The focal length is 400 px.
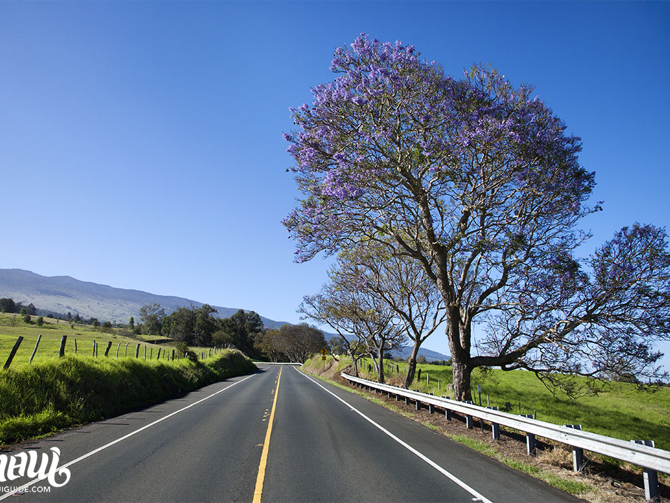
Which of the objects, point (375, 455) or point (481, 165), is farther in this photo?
point (481, 165)

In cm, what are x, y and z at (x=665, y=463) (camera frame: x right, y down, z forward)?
(464, 296, 568)

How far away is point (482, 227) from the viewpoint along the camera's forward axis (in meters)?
15.4

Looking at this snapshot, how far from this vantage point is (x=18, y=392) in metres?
10.9

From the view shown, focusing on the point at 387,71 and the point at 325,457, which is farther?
the point at 387,71

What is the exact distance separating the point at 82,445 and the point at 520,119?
51.9 ft

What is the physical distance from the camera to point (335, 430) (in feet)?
37.7

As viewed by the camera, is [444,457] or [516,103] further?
[516,103]

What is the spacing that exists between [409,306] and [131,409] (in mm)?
17844

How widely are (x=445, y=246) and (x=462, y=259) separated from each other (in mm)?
4786

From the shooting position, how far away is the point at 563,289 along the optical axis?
46.7ft

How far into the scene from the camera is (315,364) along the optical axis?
2776 inches

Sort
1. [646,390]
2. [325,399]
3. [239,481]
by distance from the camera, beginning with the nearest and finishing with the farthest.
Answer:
[239,481], [646,390], [325,399]

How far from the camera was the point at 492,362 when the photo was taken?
52.4 feet

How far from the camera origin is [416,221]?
638 inches

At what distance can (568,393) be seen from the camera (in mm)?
14363

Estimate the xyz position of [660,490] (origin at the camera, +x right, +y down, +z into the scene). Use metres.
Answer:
(5.57, 4.08, 6.93)

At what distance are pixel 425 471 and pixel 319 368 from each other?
189ft

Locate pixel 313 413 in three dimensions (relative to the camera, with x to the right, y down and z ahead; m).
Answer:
(-0.79, 6.07, 14.90)

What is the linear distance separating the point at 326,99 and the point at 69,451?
12629 millimetres

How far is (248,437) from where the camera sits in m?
10.0

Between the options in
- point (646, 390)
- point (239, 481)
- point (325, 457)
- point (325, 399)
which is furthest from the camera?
point (325, 399)

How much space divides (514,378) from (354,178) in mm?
35276
